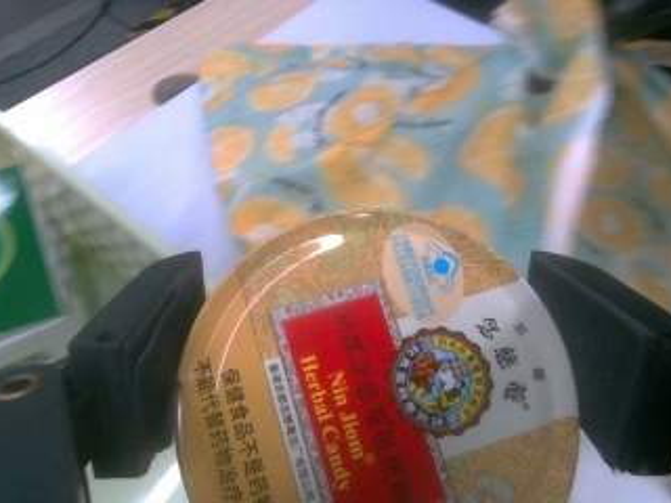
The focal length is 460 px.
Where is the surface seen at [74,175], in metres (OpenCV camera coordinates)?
(-0.115, -0.034, 0.194)

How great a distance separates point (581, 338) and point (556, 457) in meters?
0.02

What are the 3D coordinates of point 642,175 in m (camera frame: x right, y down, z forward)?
(0.233, -0.058, 0.352)

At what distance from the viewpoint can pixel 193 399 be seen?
6.7cm

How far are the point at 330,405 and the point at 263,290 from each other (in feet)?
0.07

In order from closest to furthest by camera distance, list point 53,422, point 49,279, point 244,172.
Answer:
point 53,422
point 49,279
point 244,172

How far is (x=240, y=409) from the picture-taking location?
2.59 inches

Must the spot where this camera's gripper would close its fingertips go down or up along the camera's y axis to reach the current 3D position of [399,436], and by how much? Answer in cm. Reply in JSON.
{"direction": "down", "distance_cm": 2.0}

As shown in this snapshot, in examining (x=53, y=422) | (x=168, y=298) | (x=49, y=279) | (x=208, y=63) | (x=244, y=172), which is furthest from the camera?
(x=208, y=63)

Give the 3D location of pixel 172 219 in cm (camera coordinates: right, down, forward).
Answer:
(-10.3, -2.1, 28.4)

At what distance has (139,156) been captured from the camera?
309 millimetres

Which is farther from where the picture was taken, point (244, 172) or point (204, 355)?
point (244, 172)

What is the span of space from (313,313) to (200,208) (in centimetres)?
24.1

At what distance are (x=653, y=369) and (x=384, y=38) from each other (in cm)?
40.8

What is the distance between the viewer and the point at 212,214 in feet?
0.95

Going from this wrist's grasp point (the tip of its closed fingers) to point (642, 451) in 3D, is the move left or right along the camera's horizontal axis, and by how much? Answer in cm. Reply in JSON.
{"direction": "right", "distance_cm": 3.9}

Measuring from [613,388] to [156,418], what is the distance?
0.230 feet

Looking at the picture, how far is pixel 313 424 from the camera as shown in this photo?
6.5 centimetres

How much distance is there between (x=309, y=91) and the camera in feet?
1.16

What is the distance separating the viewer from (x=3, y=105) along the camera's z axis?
118.4 cm

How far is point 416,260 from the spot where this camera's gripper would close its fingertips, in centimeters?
4.2

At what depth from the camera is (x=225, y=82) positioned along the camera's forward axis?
13.77 inches

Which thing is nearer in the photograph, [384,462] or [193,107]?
[384,462]

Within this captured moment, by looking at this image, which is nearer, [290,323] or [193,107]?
[290,323]

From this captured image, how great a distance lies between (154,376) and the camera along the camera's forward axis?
0.07m

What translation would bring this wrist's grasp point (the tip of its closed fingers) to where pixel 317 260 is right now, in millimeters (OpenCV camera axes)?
(-9, -5, -41)

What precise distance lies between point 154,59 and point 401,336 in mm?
411
